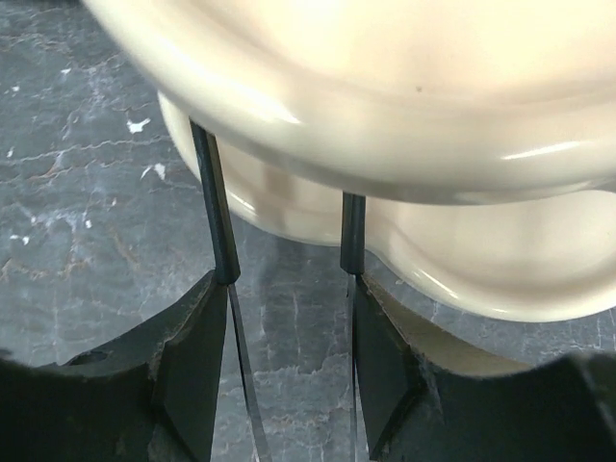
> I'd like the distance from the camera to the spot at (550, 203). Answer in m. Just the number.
0.186
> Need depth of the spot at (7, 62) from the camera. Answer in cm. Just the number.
20.0
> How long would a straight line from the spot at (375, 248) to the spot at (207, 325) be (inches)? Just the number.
3.7
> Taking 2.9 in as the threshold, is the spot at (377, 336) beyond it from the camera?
yep
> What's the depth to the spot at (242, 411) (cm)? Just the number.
18.4
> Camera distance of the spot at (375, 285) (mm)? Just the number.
127
